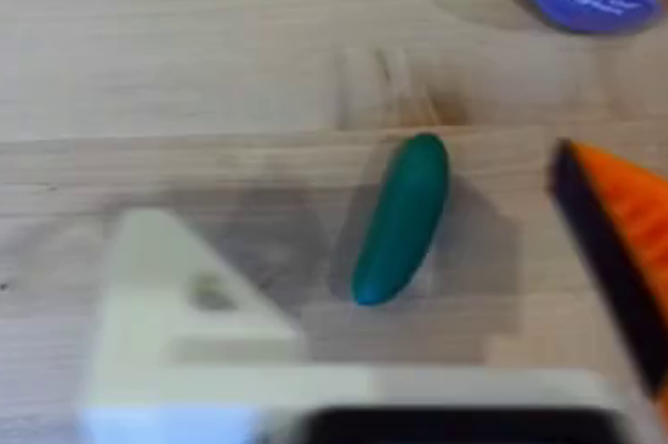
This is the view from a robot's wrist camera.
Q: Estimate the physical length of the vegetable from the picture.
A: About 0.087 m.
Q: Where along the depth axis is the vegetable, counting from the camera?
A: About 0.311 m.
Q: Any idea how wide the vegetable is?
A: About 0.029 m.
